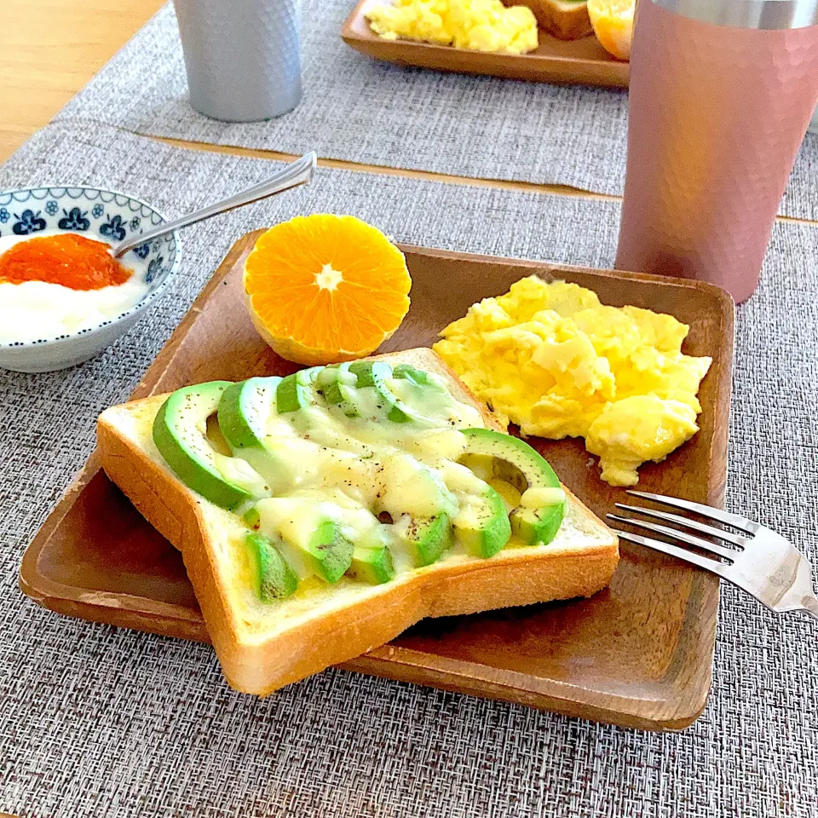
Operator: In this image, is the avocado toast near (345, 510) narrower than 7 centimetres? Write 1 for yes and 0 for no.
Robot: 0
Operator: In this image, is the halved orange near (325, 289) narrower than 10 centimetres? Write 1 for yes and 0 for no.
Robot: 1
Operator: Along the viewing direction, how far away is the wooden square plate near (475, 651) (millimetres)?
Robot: 455 millimetres
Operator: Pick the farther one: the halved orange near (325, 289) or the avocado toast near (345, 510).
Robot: the halved orange
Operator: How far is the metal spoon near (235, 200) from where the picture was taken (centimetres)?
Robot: 60.6 centimetres
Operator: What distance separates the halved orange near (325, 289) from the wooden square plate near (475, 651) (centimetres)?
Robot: 17.1 centimetres
